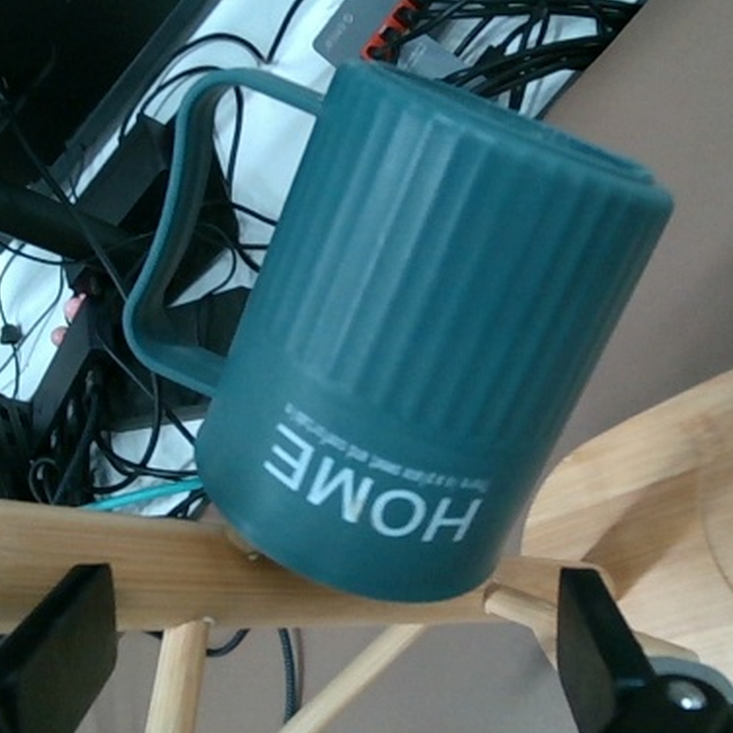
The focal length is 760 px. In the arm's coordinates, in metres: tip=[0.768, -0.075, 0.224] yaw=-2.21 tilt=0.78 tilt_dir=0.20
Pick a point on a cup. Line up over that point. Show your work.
Cup: at (437, 359)
Going straight down, the gripper lands at: (503, 618)
Error right in the picture ≈ 0.049 m, ignoring height (the point only appears left of the landing spot because of the viewpoint)
Error up in the picture ≈ 0.039 m
Picture right, in the arm's axes = (cos(yaw), sin(yaw)) = (cos(-2.21), sin(-2.21)) = (-0.597, -0.803)
Picture up, in the arm's axes = (-sin(yaw), cos(yaw)) = (0.803, -0.597)
Move = error right · picture right + error up · picture up = 0.049 · (-0.597, -0.803) + 0.039 · (0.803, -0.597) = (0.002, -0.063) m
Target = tip + move = (0.768, -0.075) + (0.002, -0.063) = (0.770, -0.138) m
Length of the move = √(0.002² + (-0.063)²) = 0.063 m
Already lined up (within 0.02 m)? 0.063 ≥ 0.02, so no
